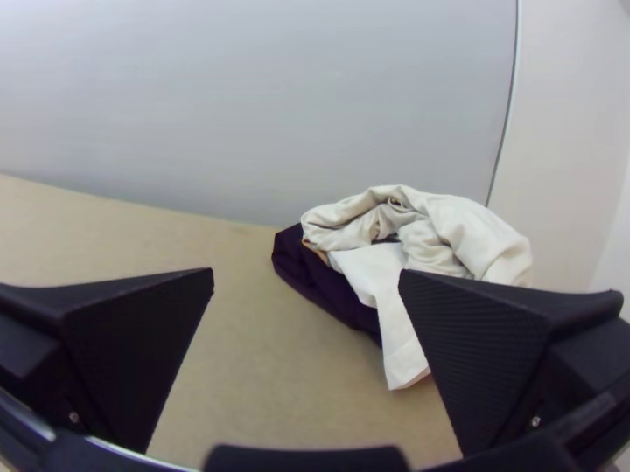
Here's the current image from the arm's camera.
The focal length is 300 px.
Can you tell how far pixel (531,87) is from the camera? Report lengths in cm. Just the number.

59.0

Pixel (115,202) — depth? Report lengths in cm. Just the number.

50.2

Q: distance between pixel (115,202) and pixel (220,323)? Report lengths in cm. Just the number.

39.7

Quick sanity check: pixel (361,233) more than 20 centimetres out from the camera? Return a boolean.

true

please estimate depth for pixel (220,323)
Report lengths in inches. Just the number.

11.4

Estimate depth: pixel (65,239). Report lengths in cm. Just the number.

33.0

